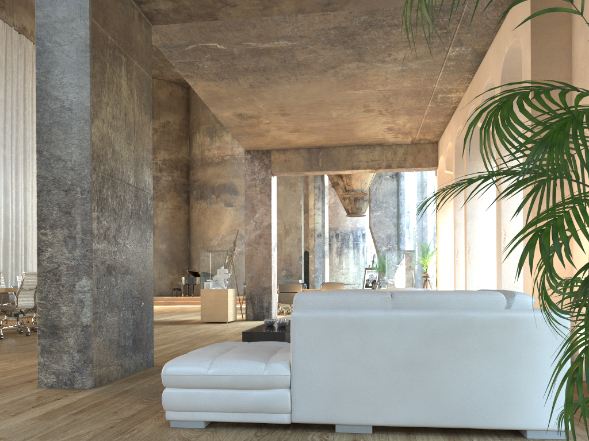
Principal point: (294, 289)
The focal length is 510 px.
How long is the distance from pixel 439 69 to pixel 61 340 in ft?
20.4

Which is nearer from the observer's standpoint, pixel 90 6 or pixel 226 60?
pixel 90 6

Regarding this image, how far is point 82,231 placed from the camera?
3.74 metres

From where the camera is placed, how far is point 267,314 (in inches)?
448

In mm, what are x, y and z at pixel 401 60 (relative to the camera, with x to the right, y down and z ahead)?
(1462, -3132, 6927)

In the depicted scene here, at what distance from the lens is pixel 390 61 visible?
6.96m

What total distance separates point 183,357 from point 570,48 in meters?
4.81

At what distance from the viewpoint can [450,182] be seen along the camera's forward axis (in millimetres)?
10910

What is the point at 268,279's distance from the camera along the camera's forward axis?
11.4m

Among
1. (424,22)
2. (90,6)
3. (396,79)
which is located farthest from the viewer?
(396,79)

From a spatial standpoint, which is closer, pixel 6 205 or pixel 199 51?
pixel 199 51

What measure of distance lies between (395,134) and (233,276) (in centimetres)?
2580

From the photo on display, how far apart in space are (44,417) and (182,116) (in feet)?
86.6

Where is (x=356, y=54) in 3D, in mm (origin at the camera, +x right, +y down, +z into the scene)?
(824, -3128, 6732)

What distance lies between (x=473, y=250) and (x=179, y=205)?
2110cm

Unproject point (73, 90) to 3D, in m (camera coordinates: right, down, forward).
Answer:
(-1.64, -1.47, 3.75)

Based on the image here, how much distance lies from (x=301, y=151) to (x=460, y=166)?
3.71m

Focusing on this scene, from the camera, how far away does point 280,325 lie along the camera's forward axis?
4752 millimetres

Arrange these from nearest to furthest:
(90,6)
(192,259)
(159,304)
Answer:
(90,6) < (159,304) < (192,259)

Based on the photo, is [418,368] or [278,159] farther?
[278,159]

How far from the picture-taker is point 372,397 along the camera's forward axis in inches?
99.5

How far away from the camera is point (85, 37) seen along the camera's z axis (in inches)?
147

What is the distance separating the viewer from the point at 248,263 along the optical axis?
11431mm
